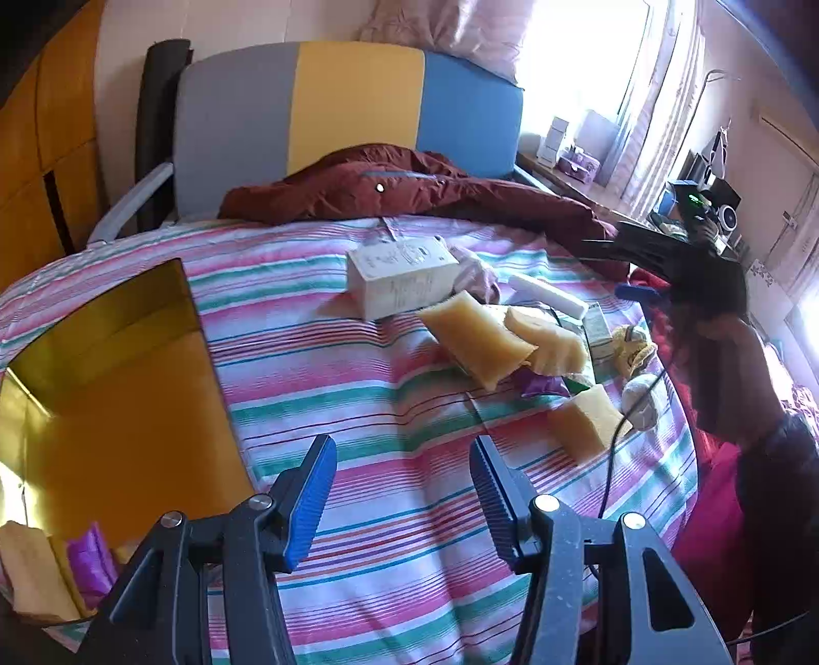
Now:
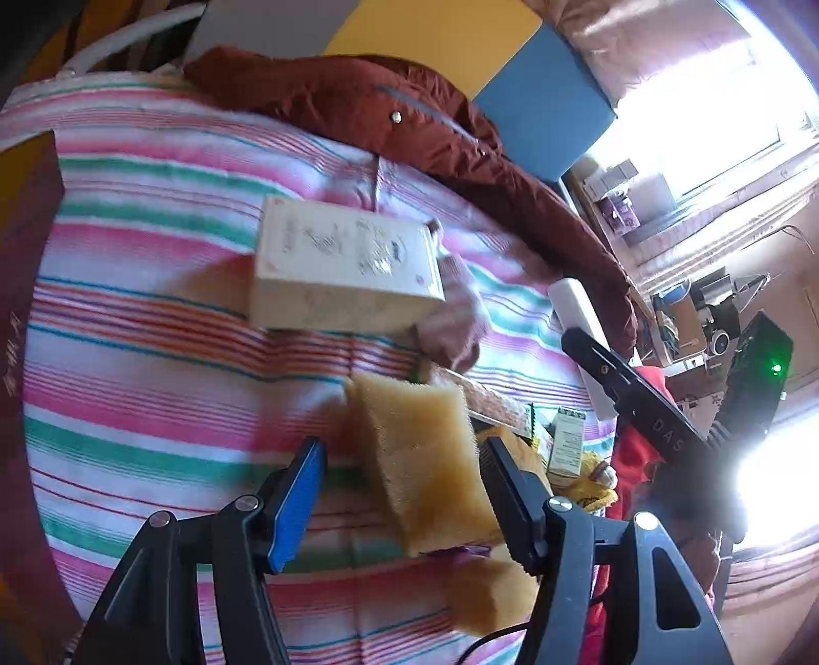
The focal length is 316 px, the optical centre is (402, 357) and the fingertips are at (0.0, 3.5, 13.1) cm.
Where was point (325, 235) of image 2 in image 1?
[386, 256]
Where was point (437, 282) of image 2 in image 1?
[452, 258]
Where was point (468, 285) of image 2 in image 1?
[470, 256]
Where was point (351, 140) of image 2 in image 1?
[361, 215]
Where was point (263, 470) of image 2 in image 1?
[403, 385]
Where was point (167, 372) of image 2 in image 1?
[328, 353]
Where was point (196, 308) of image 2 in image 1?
[330, 321]
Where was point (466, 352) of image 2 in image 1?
[489, 291]
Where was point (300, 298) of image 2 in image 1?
[389, 288]
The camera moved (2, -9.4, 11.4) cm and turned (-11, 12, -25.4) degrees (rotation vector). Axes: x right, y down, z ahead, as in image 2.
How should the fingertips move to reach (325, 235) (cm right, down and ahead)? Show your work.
In image 1: (386, 256)
Lens distortion: small
Without the rotation = (386, 256) rotated by (11, -12, 25.4) degrees = (381, 171)
Shift in y = 171 - 235 = -64 px
Pixels from centre = 171 - 357 = -186 px
Depth = (focal length × move down - pixels from centre × move ahead) / shift = (316 × (-9.4) - (-186) × 11.4) / (-64) = (-2970.4 - (-2120.4)) / (-64) = -850 / (-64) = 13.3 cm
Right of the camera ≈ -3.5 cm
Down from the camera ≈ -5.6 cm
From the fingertips = (right, down, depth) - fingertips = (-3.5, -5.6, 13.3) - (0.0, 3.5, 13.1) = (-3.5, -9.1, 0.2) cm
Between the fingers? no
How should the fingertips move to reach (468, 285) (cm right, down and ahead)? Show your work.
In image 1: (470, 256)
Lens distortion: small
Without the rotation = (470, 256) rotated by (11, -12, 25.4) degrees = (458, 218)
Shift in y = 218 - 285 = -67 px
Pixels from centre = 218 - 357 = -139 px
Depth = (focal length × move down - pixels from centre × move ahead) / shift = (316 × (-9.4) - (-139) × 11.4) / (-67) = (-2970.4 - (-1584.6)) / (-67) = -1385.8 / (-67) = 20.7 cm
Right of the camera ≈ 4.5 cm
Down from the camera ≈ -4.9 cm
From the fingertips = (right, down, depth) - fingertips = (4.5, -4.9, 20.7) - (0.0, 3.5, 13.1) = (4.5, -8.4, 7.6) cm
Between the fingers? no
